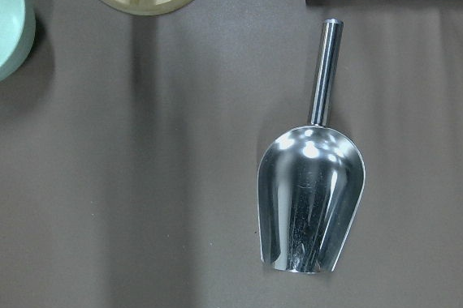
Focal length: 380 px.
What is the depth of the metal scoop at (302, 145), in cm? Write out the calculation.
True size: about 7.6 cm
Opposite edges: (270, 145), (355, 145)
Size in pixels = 355 - 270 = 85 px
Distance from the camera = focal length * true size / size in pixels = 380 * 7.6 / 85 = 34.0 cm
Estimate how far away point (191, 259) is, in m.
0.373
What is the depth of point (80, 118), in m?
0.375
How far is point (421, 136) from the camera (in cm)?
38.3
